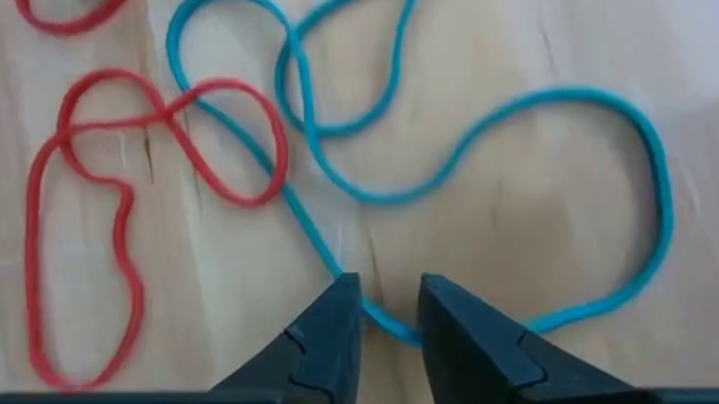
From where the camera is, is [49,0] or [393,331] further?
[49,0]

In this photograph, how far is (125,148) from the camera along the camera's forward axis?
4.78 inches

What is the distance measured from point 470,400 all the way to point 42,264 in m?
0.109

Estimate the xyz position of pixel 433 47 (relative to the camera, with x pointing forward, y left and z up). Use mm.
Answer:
(112, -17, 36)

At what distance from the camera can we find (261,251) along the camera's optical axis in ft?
0.368

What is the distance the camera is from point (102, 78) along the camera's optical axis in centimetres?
12.3

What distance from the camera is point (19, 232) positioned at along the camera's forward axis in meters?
0.119

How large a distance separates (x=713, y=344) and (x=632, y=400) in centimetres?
7.3

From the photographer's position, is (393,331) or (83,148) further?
(83,148)

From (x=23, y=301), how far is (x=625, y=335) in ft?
0.467

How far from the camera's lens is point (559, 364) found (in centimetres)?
6.5

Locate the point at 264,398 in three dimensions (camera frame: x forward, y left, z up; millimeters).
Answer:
(34, 7, -15)

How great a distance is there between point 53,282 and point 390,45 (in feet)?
0.339

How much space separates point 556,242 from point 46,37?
0.139 m

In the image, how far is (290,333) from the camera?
7.4cm

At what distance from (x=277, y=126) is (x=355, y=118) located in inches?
0.77

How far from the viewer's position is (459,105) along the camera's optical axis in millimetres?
109

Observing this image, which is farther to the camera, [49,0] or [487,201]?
[49,0]

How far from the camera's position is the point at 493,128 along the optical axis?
0.351 feet

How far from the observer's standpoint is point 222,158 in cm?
11.8

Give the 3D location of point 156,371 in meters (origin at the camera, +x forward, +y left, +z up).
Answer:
(0.114, 0.051, -0.042)
